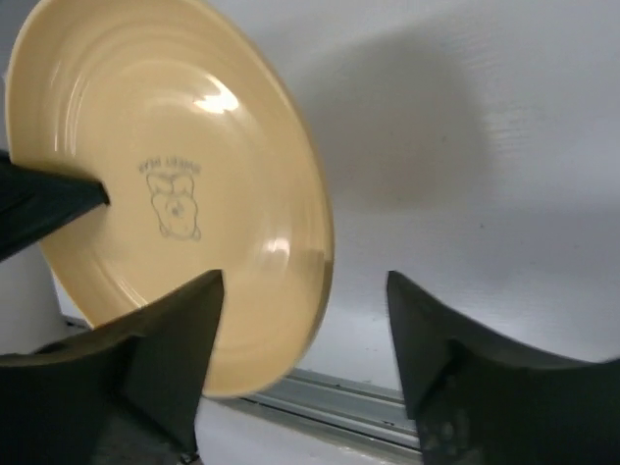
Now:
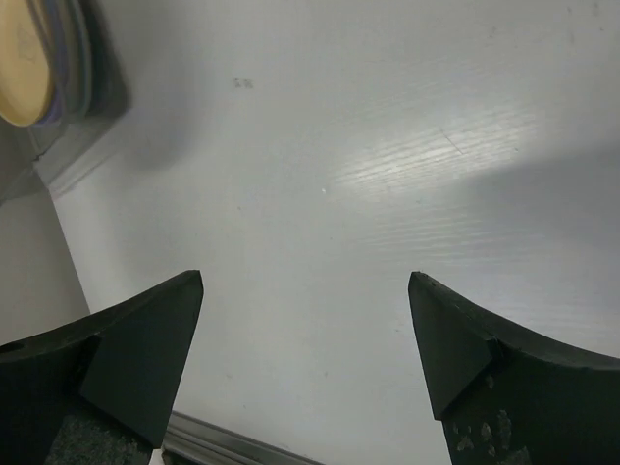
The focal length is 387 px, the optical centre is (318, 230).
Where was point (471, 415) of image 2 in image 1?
on the gripper
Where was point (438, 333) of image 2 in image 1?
on the gripper
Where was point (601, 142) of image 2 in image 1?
out of view
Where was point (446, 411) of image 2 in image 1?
on the gripper
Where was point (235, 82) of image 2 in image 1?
out of view
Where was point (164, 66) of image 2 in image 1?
out of view
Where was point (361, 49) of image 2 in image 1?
out of view
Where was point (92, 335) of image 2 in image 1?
on the gripper
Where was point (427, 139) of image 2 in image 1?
out of view
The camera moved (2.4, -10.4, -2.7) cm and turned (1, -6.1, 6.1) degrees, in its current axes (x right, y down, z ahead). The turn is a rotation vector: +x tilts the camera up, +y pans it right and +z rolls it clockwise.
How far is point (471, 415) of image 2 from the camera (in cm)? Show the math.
Same point in image 1: it moves with the camera, so can't triangulate
Estimated depth ~ 8.8 cm
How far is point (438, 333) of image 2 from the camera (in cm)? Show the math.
Same point in image 1: it moves with the camera, so can't triangulate
Estimated depth ~ 11.2 cm
